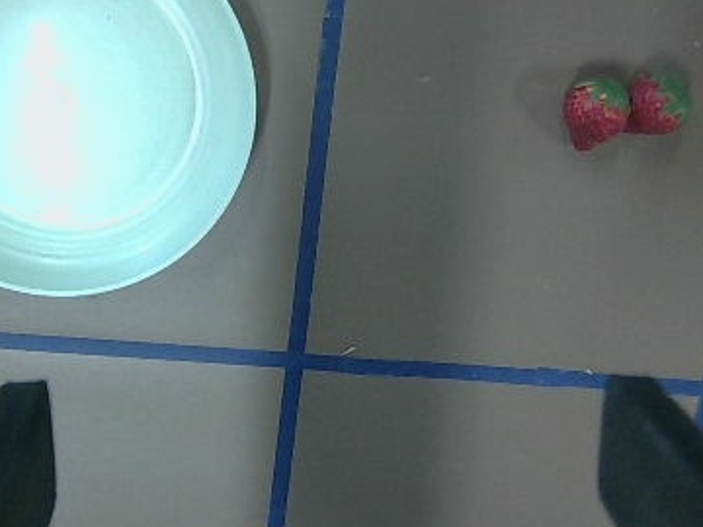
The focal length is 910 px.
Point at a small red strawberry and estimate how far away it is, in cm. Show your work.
Location: (598, 102)
Edges: (565, 120), (629, 104)
Size in the image = sqrt((629 - 565)^2 + (120 - 104)^2) = 66 px
True size ≈ 3.1 cm
Depth = focal length * true size / size in the image = 910 * 3.1 / 66 = 42.7 cm
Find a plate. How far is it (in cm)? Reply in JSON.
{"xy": [55, 90], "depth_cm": 46.2}
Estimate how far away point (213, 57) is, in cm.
45.2
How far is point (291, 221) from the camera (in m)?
0.49
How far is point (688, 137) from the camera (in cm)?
48.3
